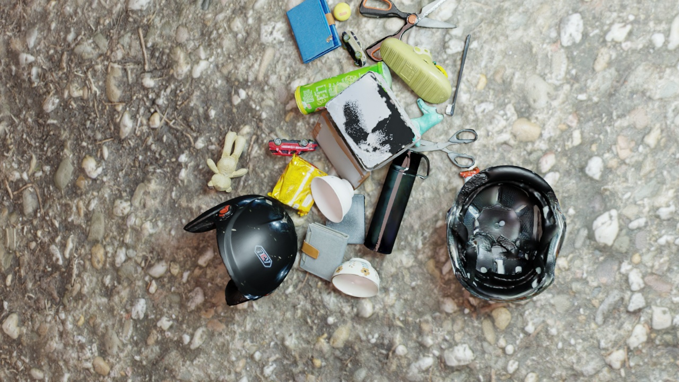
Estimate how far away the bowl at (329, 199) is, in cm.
113.4
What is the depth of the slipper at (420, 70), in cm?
106.7
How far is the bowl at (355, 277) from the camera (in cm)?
114.6
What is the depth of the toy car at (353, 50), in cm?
112.8
